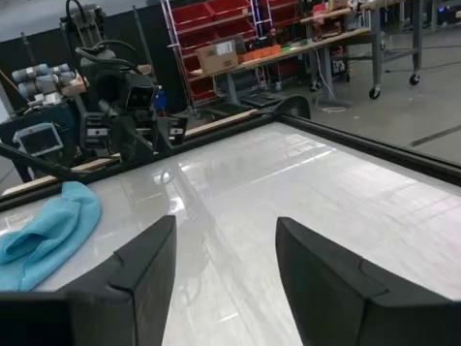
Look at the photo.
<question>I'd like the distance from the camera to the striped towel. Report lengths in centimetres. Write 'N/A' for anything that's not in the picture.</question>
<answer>N/A</answer>
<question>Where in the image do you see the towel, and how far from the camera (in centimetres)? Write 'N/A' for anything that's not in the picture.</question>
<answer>(45,241), 45.2 centimeters</answer>
